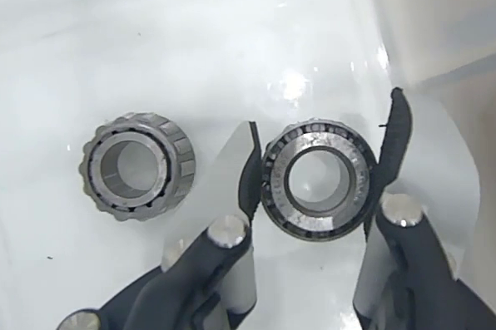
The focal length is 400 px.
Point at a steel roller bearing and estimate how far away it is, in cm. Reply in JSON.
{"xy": [137, 166], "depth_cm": 14.3}
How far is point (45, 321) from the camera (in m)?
0.148
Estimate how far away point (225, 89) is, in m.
0.151
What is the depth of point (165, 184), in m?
0.133
